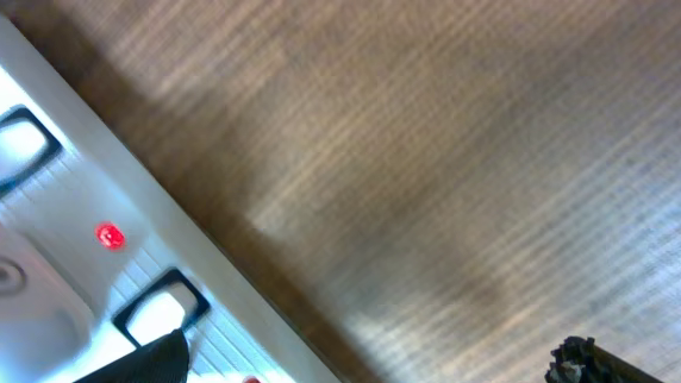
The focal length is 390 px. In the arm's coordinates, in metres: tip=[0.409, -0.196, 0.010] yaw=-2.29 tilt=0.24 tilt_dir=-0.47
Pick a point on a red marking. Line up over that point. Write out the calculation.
Red marking: at (108, 233)
Going straight down, the gripper lands at: (378, 313)
Offset right in the picture: about -0.067 m
Offset up in the picture: about 0.029 m
Picture right, in the arm's axes = (cos(yaw), sin(yaw)) = (cos(-2.29), sin(-2.29)) = (-0.659, -0.752)
Picture up, in the arm's axes = (-sin(yaw), cos(yaw)) = (0.752, -0.659)
Move = offset right * picture right + offset up * picture up = -0.067 * (-0.659, -0.752) + 0.029 * (0.752, -0.659) = (0.066, 0.031) m
New position = tip + move = (0.409, -0.196) + (0.066, 0.031) = (0.475, -0.165) m
Length of the move = sqrt(0.066^2 + 0.031^2) = 0.073 m
Lined up before moving (within 0.02 m)? 0.073 >= 0.02, so no
